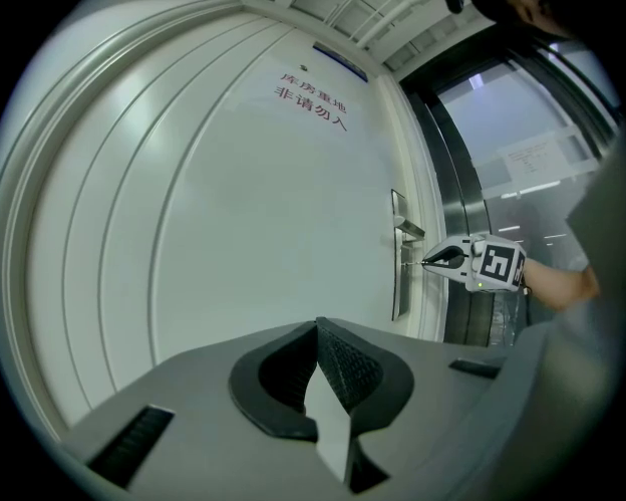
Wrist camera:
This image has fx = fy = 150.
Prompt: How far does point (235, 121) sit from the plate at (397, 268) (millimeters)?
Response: 438mm

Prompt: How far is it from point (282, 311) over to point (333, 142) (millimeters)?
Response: 334mm

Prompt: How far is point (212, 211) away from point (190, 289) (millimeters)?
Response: 96mm

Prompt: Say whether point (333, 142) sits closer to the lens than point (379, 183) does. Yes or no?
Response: Yes

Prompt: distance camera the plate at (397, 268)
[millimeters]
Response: 334mm

